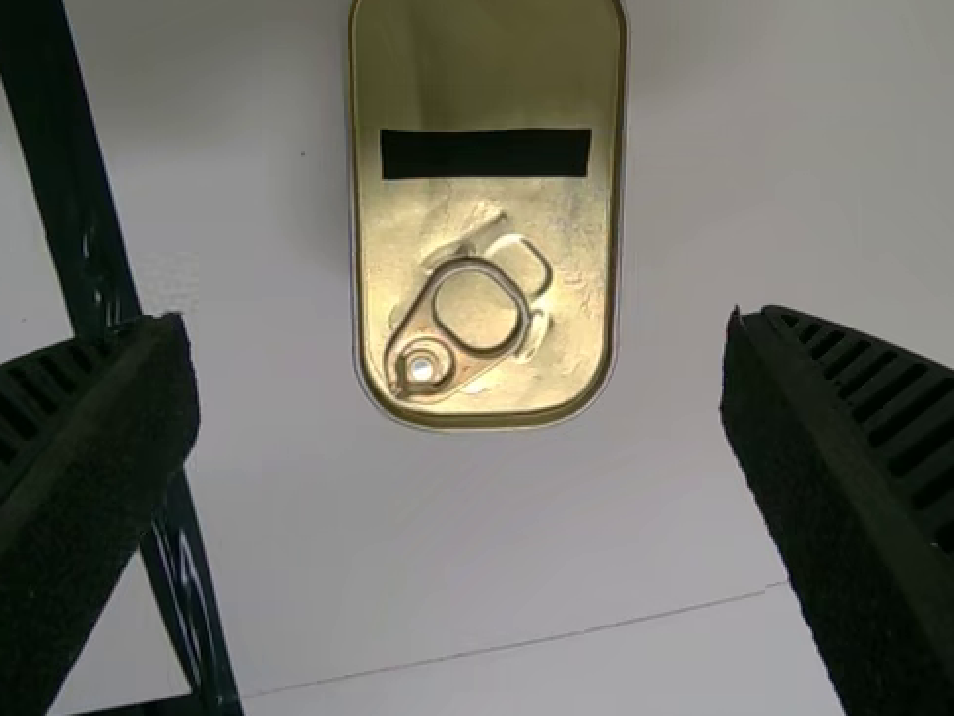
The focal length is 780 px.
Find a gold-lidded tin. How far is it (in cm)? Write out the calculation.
Position in the image: (488, 67)
Opposite edges: (351, 182), (622, 189)
Size in the image = sqrt((622 - 351)^2 + (189 - 182)^2) = 271 px
Actual size ≈ 5.7 cm
Distance = focal length * actual size / size in the image = 780 * 5.7 / 271 = 16.4 cm
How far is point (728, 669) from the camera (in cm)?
25.5
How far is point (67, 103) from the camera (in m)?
0.188
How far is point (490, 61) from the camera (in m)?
0.155
